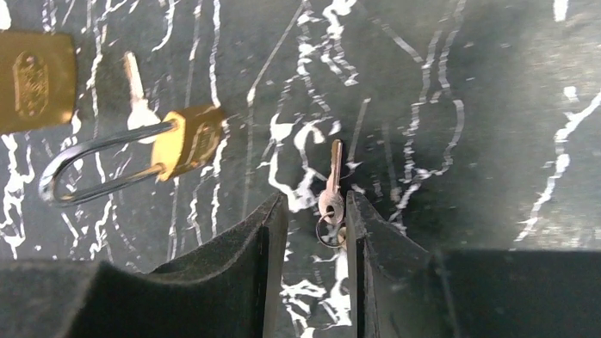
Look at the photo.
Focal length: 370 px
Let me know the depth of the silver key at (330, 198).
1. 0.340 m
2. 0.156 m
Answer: 2.
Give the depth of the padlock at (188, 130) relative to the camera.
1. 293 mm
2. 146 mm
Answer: 2.
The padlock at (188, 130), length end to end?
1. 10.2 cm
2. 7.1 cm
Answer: 2.
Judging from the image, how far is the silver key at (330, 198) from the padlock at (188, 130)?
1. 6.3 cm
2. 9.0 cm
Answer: 1.
